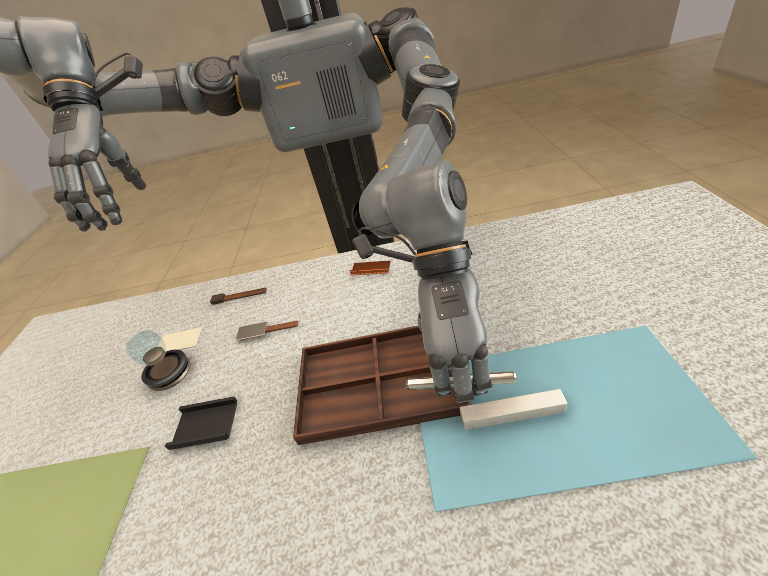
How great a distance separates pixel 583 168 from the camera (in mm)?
2442

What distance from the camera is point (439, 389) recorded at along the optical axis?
0.44m

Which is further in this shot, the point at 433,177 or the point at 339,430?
the point at 339,430

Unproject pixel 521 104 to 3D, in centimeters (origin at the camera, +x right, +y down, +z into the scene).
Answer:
(124.2, -165.7, 349.9)

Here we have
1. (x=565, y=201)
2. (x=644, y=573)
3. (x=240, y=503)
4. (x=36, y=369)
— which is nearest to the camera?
(x=644, y=573)

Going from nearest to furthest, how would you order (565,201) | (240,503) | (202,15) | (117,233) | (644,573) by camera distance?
(644,573) → (240,503) → (565,201) → (117,233) → (202,15)

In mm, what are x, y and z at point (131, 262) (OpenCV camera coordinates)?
(-1725, -174, 2646)

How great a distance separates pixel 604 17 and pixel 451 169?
15.106 feet

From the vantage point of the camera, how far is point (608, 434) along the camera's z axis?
461 millimetres

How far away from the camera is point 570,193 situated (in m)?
2.26

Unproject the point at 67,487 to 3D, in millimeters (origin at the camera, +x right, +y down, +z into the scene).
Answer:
(-447, 281, 547)

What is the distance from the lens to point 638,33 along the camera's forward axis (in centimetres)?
383.6

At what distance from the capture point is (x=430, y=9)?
357.2cm

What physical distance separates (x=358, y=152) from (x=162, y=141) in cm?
388.4

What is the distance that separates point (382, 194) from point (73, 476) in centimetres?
59.6

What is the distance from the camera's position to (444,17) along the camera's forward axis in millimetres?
3620

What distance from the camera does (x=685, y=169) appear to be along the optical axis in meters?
2.22

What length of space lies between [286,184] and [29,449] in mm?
2770

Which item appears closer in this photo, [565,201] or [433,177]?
[433,177]

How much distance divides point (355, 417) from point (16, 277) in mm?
3478

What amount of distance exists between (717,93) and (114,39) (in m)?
5.04

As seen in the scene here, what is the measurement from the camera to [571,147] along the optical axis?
268.7 cm

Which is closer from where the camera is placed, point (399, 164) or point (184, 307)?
point (399, 164)
